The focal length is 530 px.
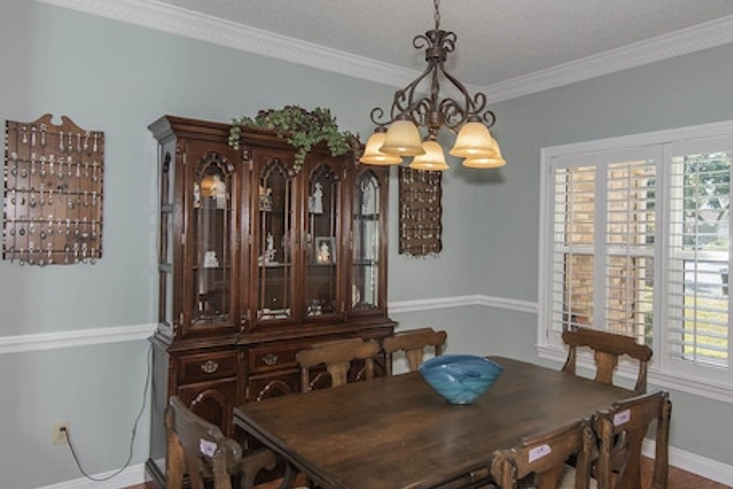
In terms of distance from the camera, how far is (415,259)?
453 cm

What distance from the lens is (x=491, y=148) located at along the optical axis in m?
2.16

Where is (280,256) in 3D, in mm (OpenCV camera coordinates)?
(-535, 78, 3477)

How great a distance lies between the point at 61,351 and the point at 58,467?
0.64 metres

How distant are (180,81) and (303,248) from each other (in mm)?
1295

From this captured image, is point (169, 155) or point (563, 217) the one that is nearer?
point (169, 155)

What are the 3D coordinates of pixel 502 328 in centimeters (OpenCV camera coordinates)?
(122, 75, 465)

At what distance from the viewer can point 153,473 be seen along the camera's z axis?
325 centimetres

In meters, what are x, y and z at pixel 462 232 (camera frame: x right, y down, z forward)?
(0.88, -0.11, 4.82)

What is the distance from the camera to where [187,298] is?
3107 millimetres

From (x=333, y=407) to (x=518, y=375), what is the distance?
1.04 metres

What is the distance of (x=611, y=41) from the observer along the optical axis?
351 centimetres

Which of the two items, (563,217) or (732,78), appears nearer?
(732,78)

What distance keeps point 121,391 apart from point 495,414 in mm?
2319

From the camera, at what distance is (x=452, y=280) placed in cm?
475

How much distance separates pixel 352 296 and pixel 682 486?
7.92ft

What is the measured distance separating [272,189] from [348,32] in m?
1.19

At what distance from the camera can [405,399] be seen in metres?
2.37

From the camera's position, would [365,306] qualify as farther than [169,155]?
Yes

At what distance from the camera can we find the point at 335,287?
3.66 meters

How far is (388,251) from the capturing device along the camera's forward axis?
13.5ft
